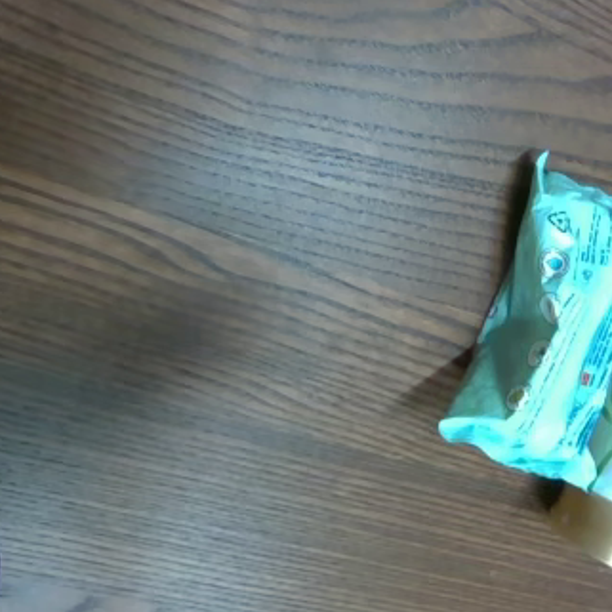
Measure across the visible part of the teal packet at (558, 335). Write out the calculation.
Actual span ≈ 12.1 cm
Edge pixels: (511, 466), (609, 195)
Apparent span = √((609 - 511)² + (466 - 195)²) = 288 px
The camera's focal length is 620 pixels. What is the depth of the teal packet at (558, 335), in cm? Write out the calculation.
Distance from the camera = focal length · actual span / apparent span = 620 · 12.1 / 288 = 26.0 cm
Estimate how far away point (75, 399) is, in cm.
24.0
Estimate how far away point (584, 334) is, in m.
0.249
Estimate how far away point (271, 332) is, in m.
0.253
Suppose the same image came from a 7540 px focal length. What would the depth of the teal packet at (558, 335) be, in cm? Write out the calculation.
Distance from the camera = focal length · actual span / apparent span = 7540 · 12.1 / 288 = 316.8 cm
